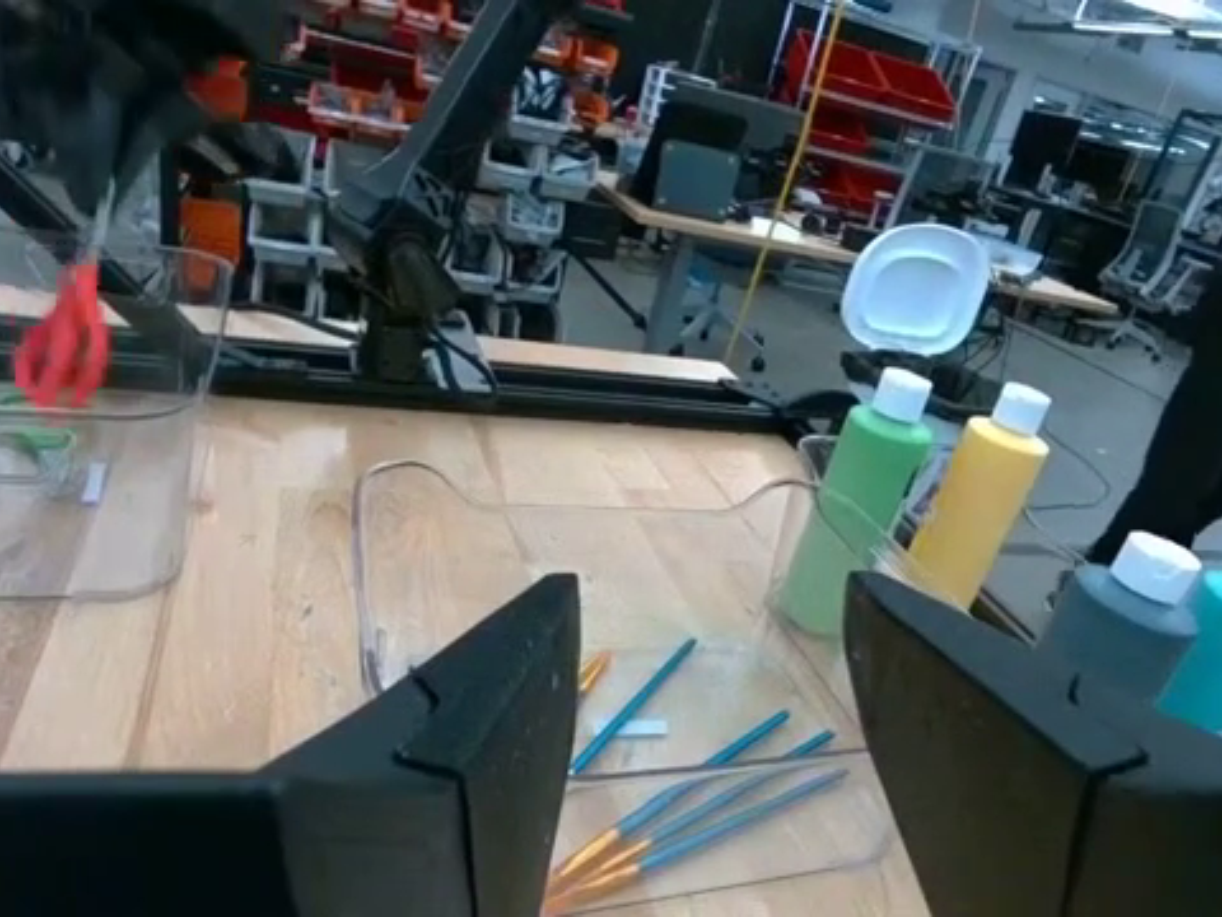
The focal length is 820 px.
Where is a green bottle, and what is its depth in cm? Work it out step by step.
Position in the image: (884, 444)
Edges: (799, 625), (916, 375)
Size in pixels = √((916 − 799)² + (625 − 375)²) = 276 px
Actual size ≈ 16.5 cm
Distance from the camera = focal length × actual size ÷ size in pixels = 820 × 16.5 ÷ 276 = 49.0 cm
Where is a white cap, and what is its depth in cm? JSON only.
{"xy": [1154, 569], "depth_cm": 32.7}
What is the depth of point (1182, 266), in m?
5.16
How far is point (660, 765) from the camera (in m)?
0.39
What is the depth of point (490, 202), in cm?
223.7
